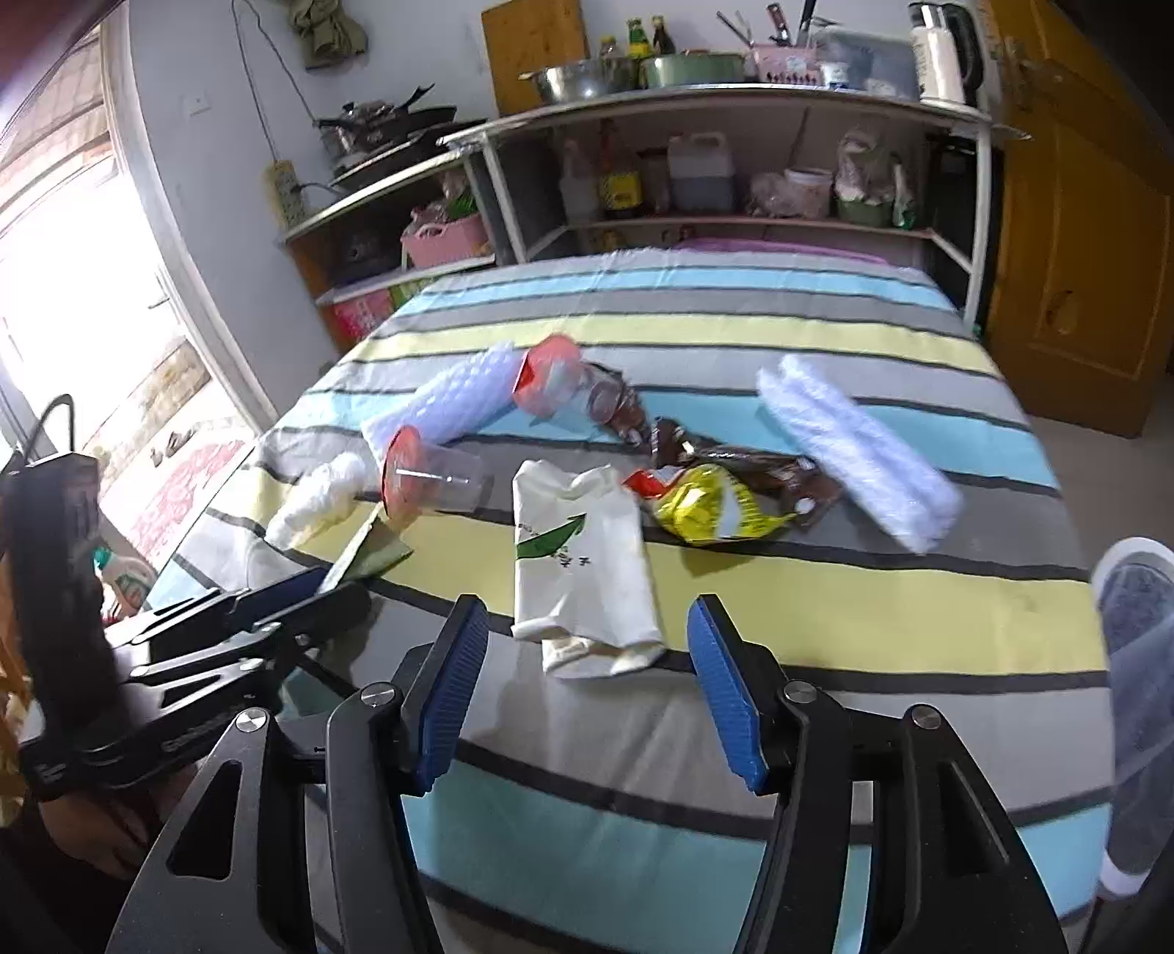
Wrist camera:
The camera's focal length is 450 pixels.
The yellow packet measures 0.04 meters across.
